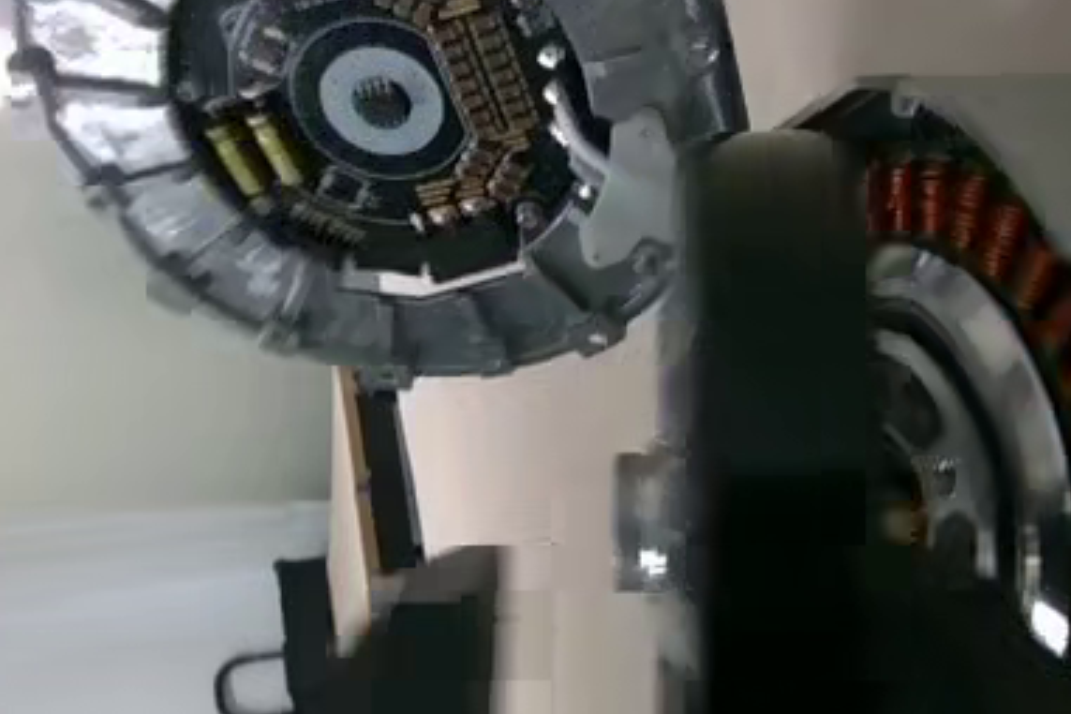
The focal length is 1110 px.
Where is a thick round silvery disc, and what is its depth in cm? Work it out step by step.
Location: (378, 46)
Edges: (15, 81), (737, 81)
Size in pixels = 737 - 15 = 722 px
True size ≈ 9.0 cm
Depth = focal length · true size / size in pixels = 1110 · 9.0 / 722 = 13.8 cm
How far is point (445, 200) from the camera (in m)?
0.15
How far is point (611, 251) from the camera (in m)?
0.15
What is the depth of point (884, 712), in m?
0.08
